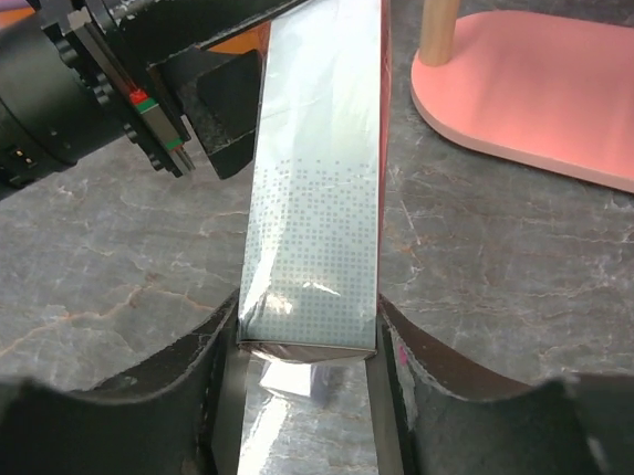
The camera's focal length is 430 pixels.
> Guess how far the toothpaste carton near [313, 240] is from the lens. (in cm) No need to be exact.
12 centimetres
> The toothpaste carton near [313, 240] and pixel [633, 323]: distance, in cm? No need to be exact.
31 centimetres
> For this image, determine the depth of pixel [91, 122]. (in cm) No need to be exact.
17 centimetres
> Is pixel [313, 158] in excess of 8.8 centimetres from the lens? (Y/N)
Y
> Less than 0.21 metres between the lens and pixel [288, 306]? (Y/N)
Y
